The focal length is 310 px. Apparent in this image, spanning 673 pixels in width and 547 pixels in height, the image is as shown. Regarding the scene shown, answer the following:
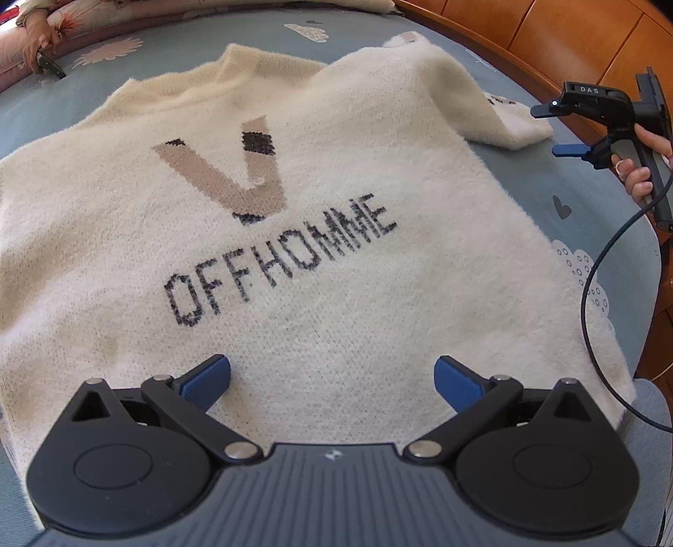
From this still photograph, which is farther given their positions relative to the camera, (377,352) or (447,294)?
(447,294)

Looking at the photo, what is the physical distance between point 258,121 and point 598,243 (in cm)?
43.7

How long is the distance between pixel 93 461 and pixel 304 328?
0.129 metres

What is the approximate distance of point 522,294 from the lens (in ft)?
0.685

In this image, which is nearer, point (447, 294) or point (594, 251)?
point (447, 294)

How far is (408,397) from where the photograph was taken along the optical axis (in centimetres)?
15.8

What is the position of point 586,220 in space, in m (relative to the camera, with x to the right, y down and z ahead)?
(0.353, -0.089, 0.325)

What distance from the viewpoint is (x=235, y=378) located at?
146mm

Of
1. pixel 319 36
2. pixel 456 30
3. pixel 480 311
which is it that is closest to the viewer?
pixel 480 311

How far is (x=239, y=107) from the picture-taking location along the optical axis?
0.848ft

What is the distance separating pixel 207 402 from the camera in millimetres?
108

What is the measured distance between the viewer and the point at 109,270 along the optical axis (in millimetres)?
156

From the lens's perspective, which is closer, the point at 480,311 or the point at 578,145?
the point at 480,311

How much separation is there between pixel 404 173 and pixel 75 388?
26.9cm

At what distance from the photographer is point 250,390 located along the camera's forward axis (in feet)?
0.475

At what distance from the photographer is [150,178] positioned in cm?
19.7

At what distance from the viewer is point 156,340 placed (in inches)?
5.73

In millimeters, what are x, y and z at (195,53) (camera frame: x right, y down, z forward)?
(-214, -357, 351)

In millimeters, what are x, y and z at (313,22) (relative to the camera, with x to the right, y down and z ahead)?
(-46, -584, 516)

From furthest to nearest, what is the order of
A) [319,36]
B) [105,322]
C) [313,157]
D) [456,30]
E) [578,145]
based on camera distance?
[456,30] → [319,36] → [578,145] → [313,157] → [105,322]

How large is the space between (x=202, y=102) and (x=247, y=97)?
0.151 ft

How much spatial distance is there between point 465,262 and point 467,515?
0.193 m

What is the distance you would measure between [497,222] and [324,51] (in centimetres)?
39.9
